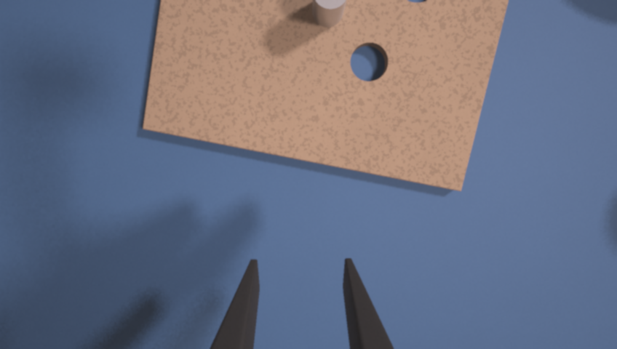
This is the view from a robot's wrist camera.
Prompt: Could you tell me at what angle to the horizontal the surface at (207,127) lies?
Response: 0 degrees.

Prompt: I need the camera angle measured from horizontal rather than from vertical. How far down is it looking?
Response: 83 degrees.

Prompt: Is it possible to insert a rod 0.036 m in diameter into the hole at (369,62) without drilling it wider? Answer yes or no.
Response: No.

